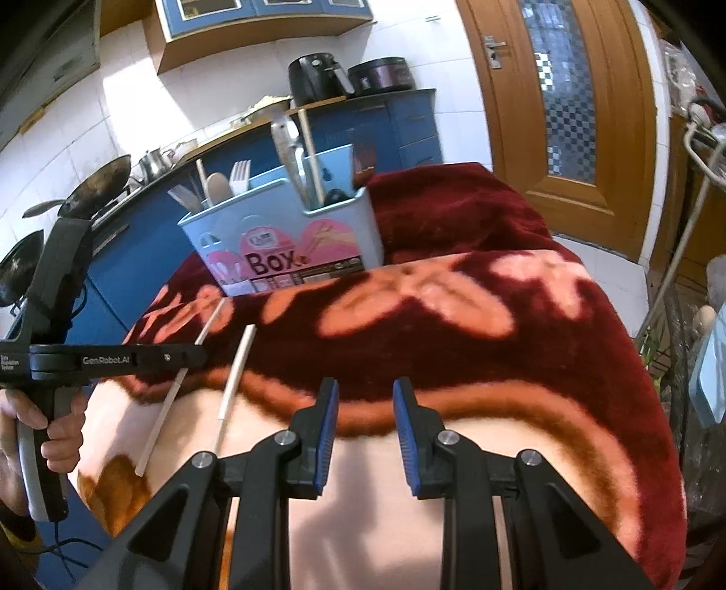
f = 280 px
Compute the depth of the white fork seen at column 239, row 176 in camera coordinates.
Estimated at 25.5 centimeters.
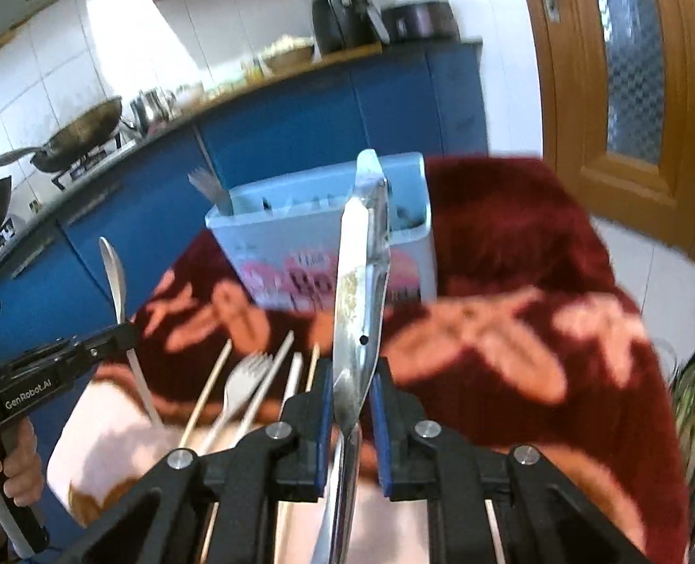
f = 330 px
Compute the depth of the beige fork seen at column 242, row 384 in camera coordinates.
Estimated at 24.5 centimeters.
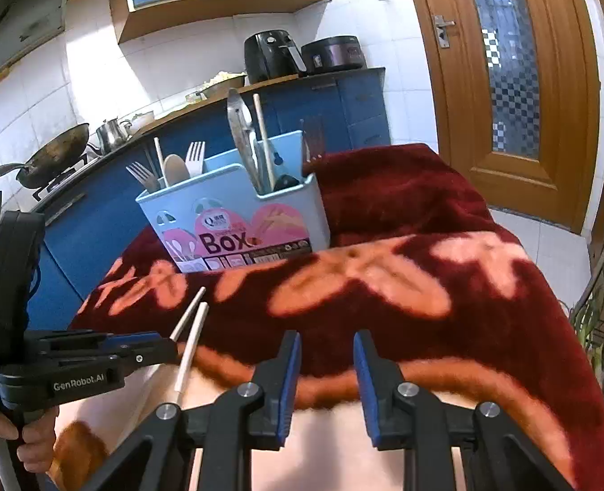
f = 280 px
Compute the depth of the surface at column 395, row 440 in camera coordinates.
Estimated at 5.9 centimeters.
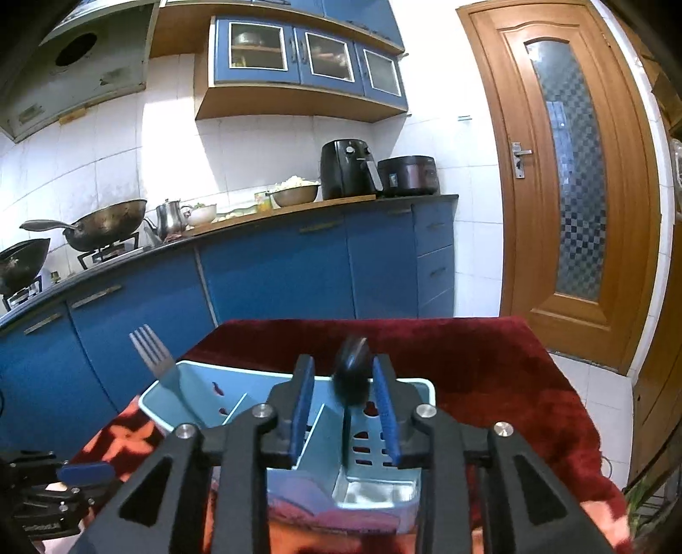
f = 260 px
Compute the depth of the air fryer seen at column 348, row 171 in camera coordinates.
Estimated at 102.9 centimeters.
